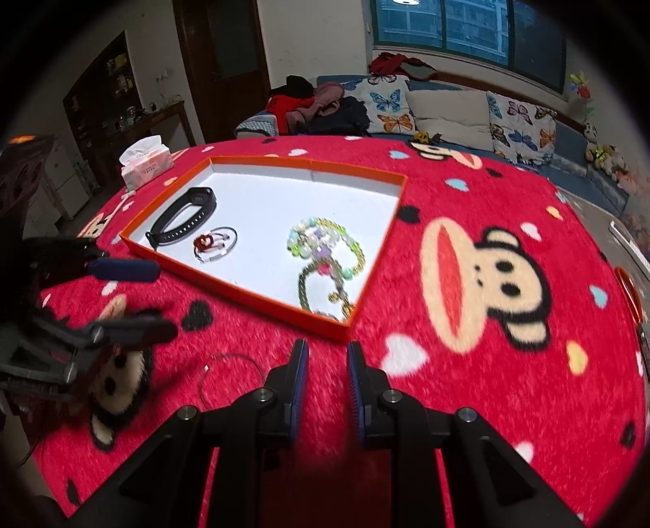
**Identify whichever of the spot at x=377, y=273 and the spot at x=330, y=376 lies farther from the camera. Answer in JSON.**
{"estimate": "spot at x=377, y=273"}

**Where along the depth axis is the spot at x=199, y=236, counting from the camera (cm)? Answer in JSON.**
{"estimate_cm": 23.3}

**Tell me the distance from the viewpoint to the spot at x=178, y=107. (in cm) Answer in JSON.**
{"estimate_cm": 172.7}

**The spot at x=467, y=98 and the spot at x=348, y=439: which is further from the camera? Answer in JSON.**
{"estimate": "spot at x=467, y=98"}

